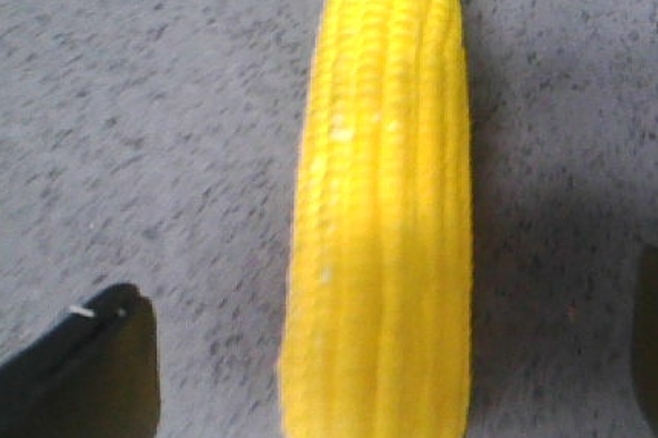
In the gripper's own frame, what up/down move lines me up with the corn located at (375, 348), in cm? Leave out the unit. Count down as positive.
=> 5
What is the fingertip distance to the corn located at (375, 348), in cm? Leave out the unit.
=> 7
